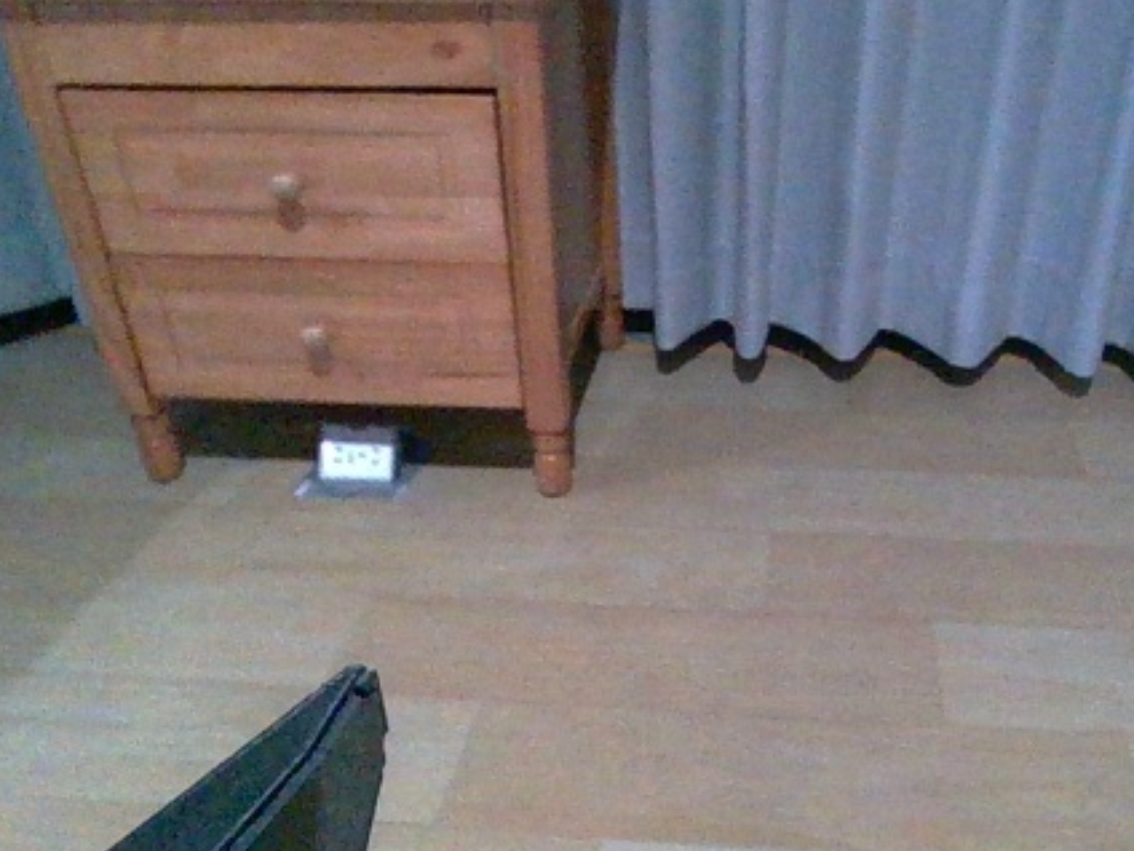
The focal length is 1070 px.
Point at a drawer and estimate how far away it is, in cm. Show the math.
Location: (225, 330)
Edges: (131, 328), (513, 334)
Size in pixels = √((513 - 131)² + (334 - 328)²) = 382 px
Actual size ≈ 35.9 cm
Distance = focal length · actual size / size in pixels = 1070 · 35.9 / 382 = 100.6 cm
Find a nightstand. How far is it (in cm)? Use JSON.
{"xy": [327, 161], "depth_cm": 89.0}
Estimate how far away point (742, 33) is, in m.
1.096
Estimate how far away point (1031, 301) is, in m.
1.260
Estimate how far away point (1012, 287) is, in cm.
124.5
